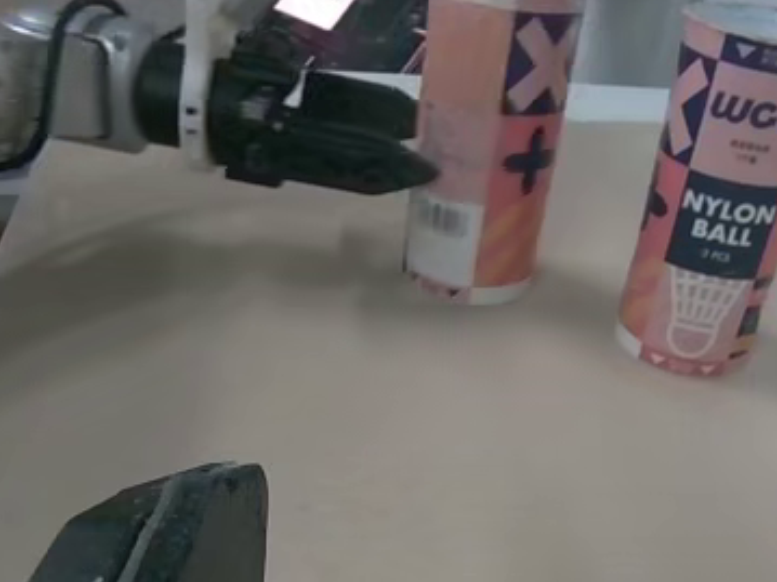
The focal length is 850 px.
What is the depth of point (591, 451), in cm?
32.9
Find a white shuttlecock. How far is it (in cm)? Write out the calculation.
Pixel: (702, 301)
Edges: (695, 357), (709, 278)
Size in the image = sqrt((709 - 695)^2 + (357 - 278)^2) = 80 px
True size ≈ 3.6 cm
Distance = focal length * true size / size in the image = 850 * 3.6 / 80 = 38.2 cm
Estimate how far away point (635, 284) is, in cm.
38.1
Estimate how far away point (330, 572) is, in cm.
26.4
